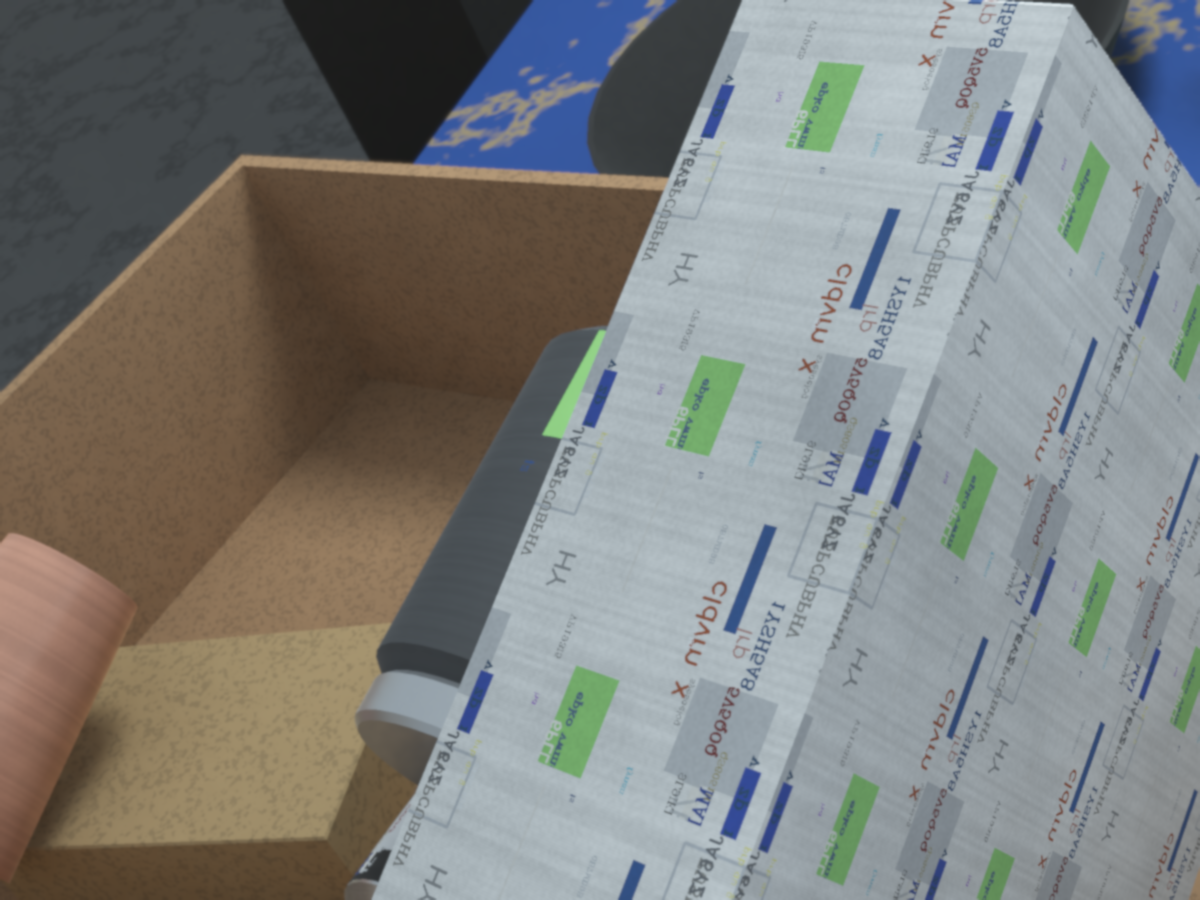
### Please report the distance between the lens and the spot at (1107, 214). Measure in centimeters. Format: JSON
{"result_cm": 32.3}

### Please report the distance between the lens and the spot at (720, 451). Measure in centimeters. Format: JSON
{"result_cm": 30.8}

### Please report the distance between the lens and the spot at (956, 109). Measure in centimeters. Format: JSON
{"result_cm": 30.7}

